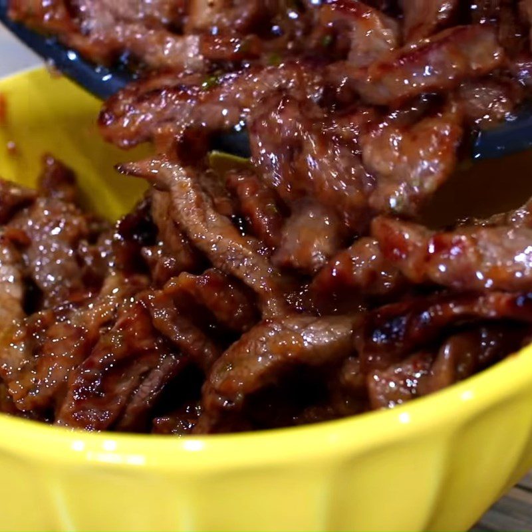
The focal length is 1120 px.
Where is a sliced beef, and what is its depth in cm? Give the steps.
Pixel: (199, 101)
Edge pixels: (99, 123), (320, 75)
Size in pixels = √((320 - 99)² + (123 - 75)²) = 226 px
Actual size ≈ 6.3 cm
Distance = focal length × actual size / size in pixels = 1120 × 6.3 / 226 = 31.2 cm
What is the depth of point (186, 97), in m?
0.31
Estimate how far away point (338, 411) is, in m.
0.26
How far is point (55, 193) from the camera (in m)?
0.38
